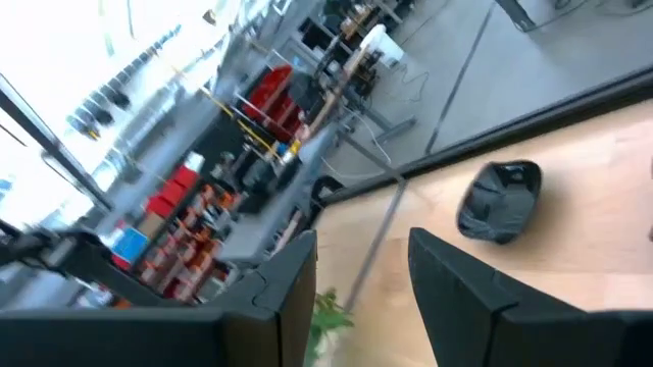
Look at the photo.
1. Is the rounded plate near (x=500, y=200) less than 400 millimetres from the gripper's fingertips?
yes
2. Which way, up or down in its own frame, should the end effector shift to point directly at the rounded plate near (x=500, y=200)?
down
